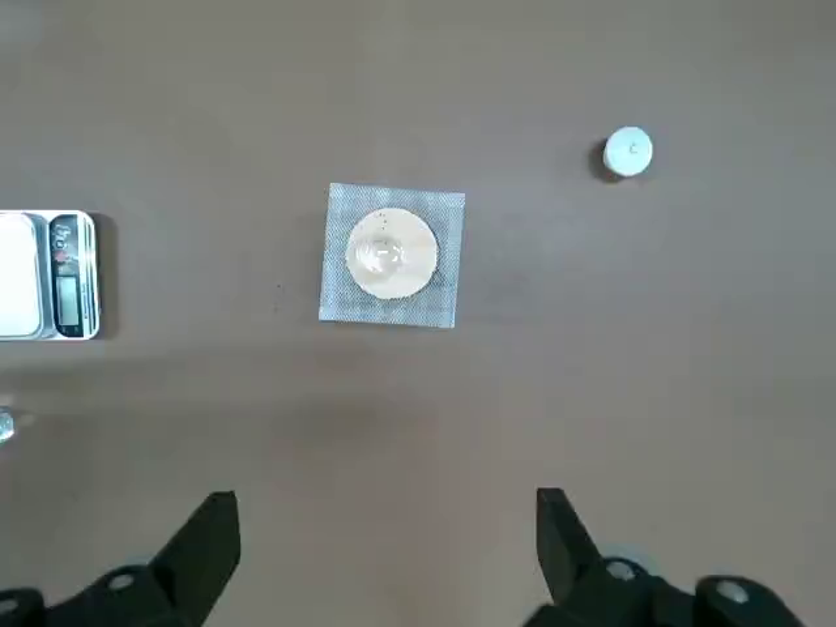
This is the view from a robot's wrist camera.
Input: the white cap near (x=628, y=150) broader than 3 centimeters
Write 1 for yes and 0 for no.
Output: 1
Input: Report the point-to-point distance between the white cap near (x=628, y=150) and the balance near (x=47, y=247).
Output: About 65.6 centimeters, straight-line.
Input: What distance separates the balance from the camera?
Output: Estimated at 56.8 centimeters.
Input: How far away from the viewer does the white cap near (x=628, y=150) sit?
Output: Close to 54.5 centimeters.
